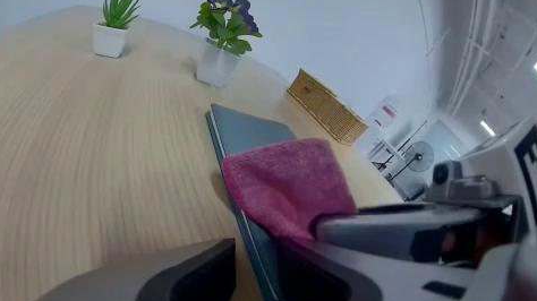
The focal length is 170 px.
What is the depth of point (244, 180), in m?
0.115
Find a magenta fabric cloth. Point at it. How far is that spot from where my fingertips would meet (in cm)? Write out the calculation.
Where the fingertips would meet: at (263, 229), depth ≈ 11.0 cm
Magenta fabric cloth: at (286, 185), depth ≈ 11.1 cm
Forward = object depth - fingertip depth = 11.1 - 11.0 = 0.1 cm
Right of the fingertips ≈ 1.5 cm
Down from the fingertips ≈ -3.1 cm
Straight-line distance = √(forward² + right² + down²) = √(0.1² + 1.5² + (-3.1)²) = 3.4 cm
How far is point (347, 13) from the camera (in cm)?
86.2
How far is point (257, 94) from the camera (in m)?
0.396
